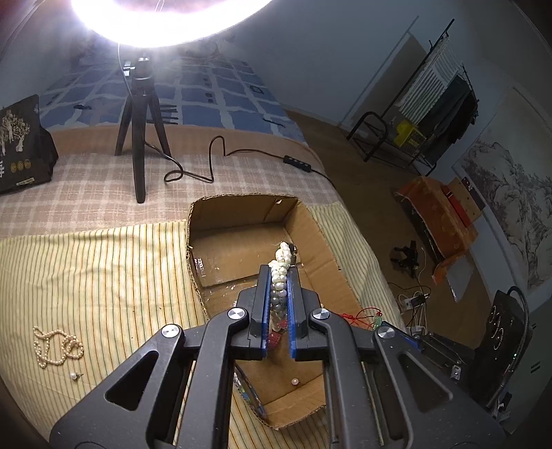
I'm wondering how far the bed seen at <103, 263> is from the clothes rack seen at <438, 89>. 236.9 centimetres.
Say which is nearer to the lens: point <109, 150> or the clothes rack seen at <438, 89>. Point <109, 150>.
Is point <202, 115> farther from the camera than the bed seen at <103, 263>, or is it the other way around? Point <202, 115>.
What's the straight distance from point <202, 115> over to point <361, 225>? 93.9 centimetres.
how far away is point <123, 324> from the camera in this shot 16.6 centimetres.
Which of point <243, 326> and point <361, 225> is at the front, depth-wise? Point <243, 326>.
